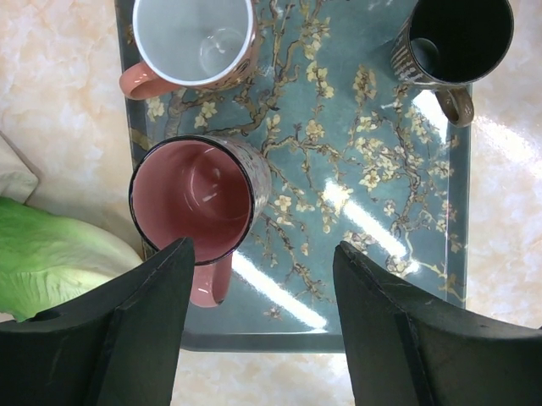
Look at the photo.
Prompt: If the camera were level and pointing due north, would the cabbage at <30, 258> be toward the east or west?
Response: west

Prompt: Measuring how far the cabbage at <30, 258> is from the pink ghost-print mug at <200, 186>, with the tape's end hooked on the cabbage at <30, 258>, which way does the tape run across the photo: left or right?
Response: right

